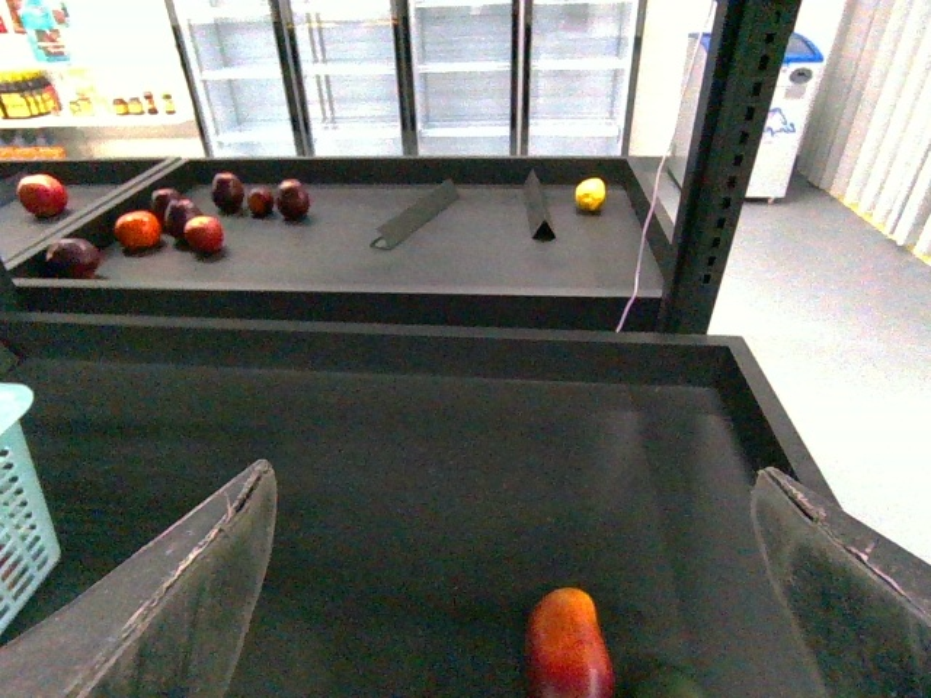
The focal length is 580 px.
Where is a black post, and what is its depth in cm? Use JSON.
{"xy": [751, 35], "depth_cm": 57.3}
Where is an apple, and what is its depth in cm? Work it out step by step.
Pixel: (44, 195)
Opposite edges: (42, 175), (42, 217)
Span in the image = 217 - 175 = 42 px
Physical span ≈ 9.8 cm
Distance from the camera = focal length × physical span / span in the image = 580 × 9.8 / 42 = 135.3 cm
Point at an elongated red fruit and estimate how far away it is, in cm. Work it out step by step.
Pixel: (568, 650)
Opposite edges: (527, 642), (604, 642)
Span in the image = 604 - 527 = 77 px
Physical span ≈ 6.1 cm
Distance from the camera = focal length × physical span / span in the image = 580 × 6.1 / 77 = 45.9 cm
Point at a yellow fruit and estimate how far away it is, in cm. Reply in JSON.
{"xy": [589, 192], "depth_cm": 128.9}
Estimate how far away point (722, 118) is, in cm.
62.4
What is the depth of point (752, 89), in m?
0.60
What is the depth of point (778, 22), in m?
0.57
